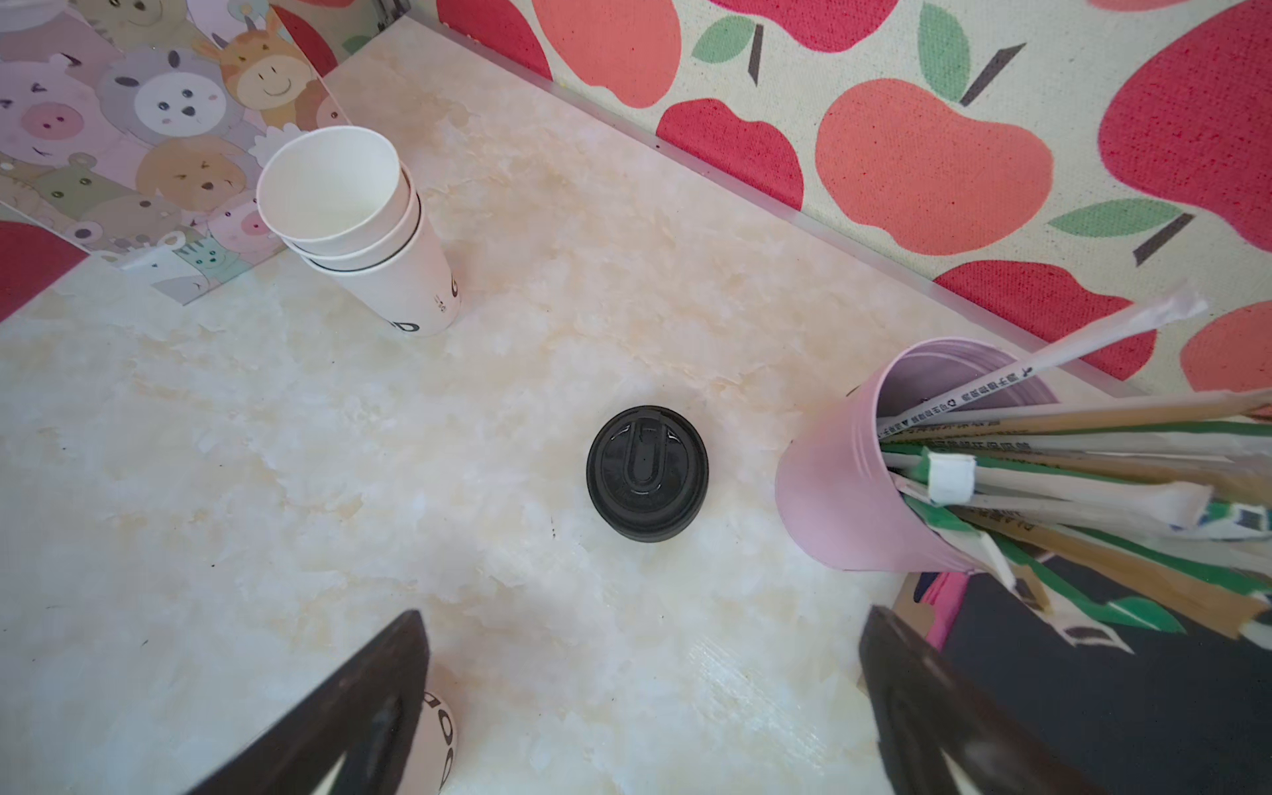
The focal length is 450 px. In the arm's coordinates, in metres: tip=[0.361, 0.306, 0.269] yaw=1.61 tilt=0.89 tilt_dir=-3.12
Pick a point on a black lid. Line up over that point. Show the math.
Black lid: at (646, 471)
Where the gripper would land: (633, 601)
Offset right in the picture ≈ 0.010 m
Offset up in the picture ≈ 0.080 m
Picture right, in the arm's axes = (cos(yaw), sin(yaw)) = (cos(1.61), sin(1.61)) = (-0.039, 0.999)
Picture up, in the arm's axes = (-sin(yaw), cos(yaw)) = (-0.999, -0.039)
Move = offset right · picture right + offset up · picture up = 0.010 · (-0.039, 0.999) + 0.080 · (-0.999, -0.039) = (-0.080, 0.007) m
Target = tip + move = (0.361, 0.306) + (-0.080, 0.007) = (0.281, 0.313) m
Length of the move = √((-0.080)² + 0.007²) = 0.080 m
Lined up before the move (within 0.02 m)? 0.080 ≥ 0.02, so no
